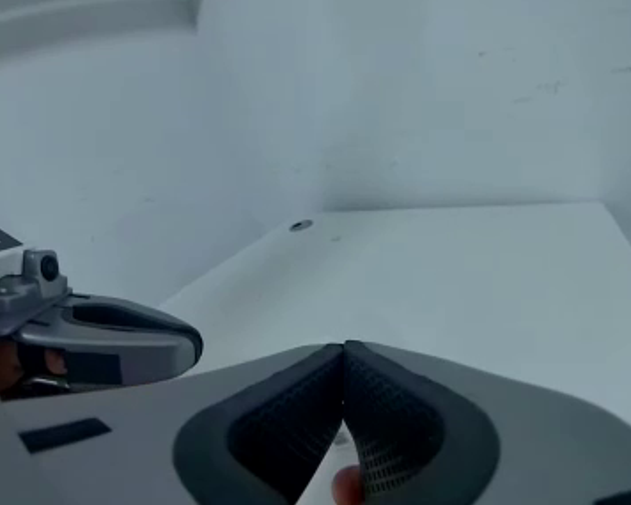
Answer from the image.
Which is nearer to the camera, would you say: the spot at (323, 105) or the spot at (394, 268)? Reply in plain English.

The spot at (394, 268).

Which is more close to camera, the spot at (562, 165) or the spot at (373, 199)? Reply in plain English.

Pretty sure it's the spot at (562, 165).

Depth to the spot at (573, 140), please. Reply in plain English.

Somewhere near 325 mm.

